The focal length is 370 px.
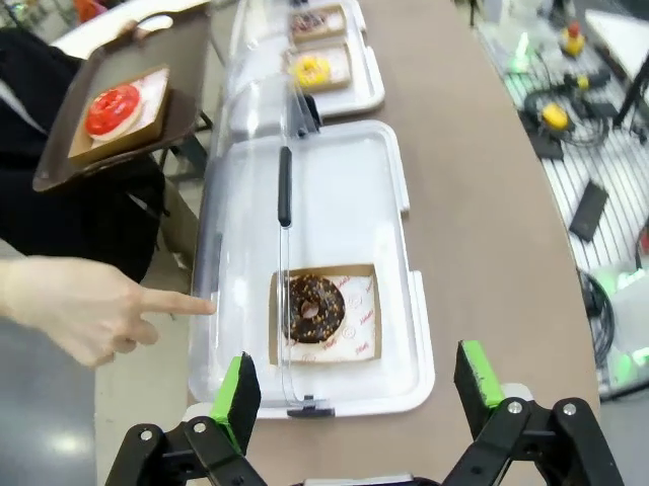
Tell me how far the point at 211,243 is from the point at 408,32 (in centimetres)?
64.4

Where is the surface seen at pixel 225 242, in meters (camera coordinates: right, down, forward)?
(-0.158, -0.008, 0.577)

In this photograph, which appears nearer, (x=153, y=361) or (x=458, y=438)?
(x=458, y=438)

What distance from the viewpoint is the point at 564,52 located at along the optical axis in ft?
2.736

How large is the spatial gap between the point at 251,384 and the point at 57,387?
2.082m

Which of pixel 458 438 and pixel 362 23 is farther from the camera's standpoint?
pixel 362 23

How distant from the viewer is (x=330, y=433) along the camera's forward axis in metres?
0.438

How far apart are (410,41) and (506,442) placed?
842 mm

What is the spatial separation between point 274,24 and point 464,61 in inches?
15.89

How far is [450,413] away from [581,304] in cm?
25.0

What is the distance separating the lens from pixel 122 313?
26.7cm

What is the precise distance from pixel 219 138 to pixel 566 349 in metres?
0.681

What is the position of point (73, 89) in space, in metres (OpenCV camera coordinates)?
(-0.436, -0.275, 0.492)

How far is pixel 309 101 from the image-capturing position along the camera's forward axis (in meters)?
0.599

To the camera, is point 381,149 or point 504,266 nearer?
point 504,266

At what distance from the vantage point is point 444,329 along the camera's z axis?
1.534ft

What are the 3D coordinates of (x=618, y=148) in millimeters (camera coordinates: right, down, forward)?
(733, -247, 682)

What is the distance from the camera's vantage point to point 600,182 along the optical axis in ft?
2.148

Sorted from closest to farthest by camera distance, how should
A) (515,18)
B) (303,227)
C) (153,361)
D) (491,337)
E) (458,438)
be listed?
(458,438)
(491,337)
(303,227)
(515,18)
(153,361)

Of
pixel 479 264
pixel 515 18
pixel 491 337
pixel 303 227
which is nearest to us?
pixel 491 337

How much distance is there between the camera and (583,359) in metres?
0.409

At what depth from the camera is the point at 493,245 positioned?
50.2 centimetres

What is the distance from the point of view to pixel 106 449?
4.361 ft
